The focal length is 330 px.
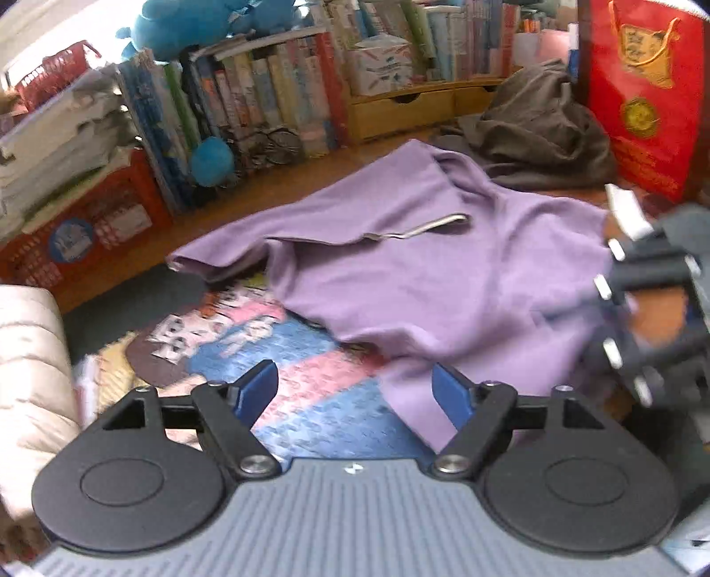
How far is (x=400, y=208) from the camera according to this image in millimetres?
361

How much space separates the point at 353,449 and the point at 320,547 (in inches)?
6.39

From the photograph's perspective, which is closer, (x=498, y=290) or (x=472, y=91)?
(x=498, y=290)

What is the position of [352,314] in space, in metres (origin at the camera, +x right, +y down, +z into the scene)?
(-0.004, 0.019, 0.268)

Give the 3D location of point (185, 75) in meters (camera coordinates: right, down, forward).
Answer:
(-0.274, -0.342, 0.396)

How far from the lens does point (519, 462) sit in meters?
0.06

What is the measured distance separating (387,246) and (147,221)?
404 millimetres

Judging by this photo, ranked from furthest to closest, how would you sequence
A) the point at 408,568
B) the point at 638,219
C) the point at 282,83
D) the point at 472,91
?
1. the point at 472,91
2. the point at 282,83
3. the point at 638,219
4. the point at 408,568

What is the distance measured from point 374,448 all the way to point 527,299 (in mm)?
157

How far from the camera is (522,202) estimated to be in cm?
34.0

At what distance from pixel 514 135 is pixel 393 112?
258 millimetres

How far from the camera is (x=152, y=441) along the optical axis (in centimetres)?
6.1

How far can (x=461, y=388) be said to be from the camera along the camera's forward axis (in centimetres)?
11.2

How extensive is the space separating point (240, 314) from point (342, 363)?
115 mm

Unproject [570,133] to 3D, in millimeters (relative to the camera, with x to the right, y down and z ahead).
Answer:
(294, -215, 351)

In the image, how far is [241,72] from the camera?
0.45m

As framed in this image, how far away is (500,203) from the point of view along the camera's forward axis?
1.147 ft

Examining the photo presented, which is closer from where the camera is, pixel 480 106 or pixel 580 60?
pixel 580 60

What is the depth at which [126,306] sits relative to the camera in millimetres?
336

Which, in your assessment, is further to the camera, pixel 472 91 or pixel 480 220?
pixel 472 91

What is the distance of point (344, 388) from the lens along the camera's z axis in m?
0.23

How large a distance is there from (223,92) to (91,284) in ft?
1.23

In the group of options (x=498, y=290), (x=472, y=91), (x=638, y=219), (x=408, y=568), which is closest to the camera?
(x=408, y=568)
